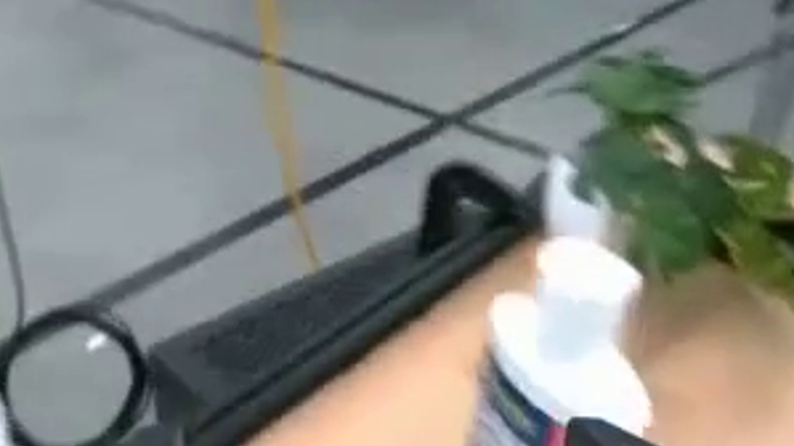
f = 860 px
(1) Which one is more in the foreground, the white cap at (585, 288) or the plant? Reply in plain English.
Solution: The white cap, I think.
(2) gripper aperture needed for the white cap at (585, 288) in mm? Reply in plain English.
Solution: About 26 millimetres across.
